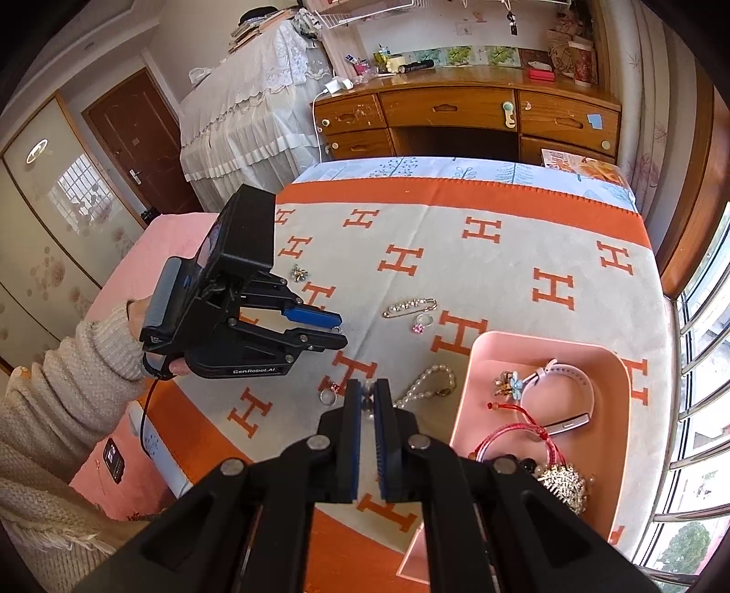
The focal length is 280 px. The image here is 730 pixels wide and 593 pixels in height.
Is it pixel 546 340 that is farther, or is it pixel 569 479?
pixel 546 340

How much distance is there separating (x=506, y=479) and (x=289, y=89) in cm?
147.3

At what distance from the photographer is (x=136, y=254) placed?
1208 millimetres

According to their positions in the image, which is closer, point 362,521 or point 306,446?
point 306,446

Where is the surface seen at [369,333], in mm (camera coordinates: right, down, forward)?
(4, 19, 276)

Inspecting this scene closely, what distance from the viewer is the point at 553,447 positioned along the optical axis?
0.140 m

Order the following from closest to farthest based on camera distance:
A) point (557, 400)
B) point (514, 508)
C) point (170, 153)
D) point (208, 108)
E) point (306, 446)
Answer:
point (514, 508) → point (306, 446) → point (557, 400) → point (208, 108) → point (170, 153)

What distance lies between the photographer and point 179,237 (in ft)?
3.269

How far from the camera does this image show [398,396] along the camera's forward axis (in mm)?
230

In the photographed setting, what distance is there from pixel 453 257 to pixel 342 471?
0.900 ft

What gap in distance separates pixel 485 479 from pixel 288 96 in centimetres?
146.1

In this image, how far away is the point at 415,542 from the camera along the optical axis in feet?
0.407

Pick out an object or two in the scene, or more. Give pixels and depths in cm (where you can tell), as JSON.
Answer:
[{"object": "blanket", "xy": [427, 386], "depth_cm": 22.7}, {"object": "watch", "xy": [570, 379], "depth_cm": 18.0}, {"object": "wooden dresser", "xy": [456, 119], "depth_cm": 73.5}, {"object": "pink tray", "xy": [612, 365]}]

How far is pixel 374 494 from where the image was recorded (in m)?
0.187

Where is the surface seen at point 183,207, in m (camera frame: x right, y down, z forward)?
(-2.103, -1.237, 2.549)

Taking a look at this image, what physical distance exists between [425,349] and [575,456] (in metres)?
0.165

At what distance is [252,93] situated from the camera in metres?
0.999

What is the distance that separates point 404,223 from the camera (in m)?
0.355
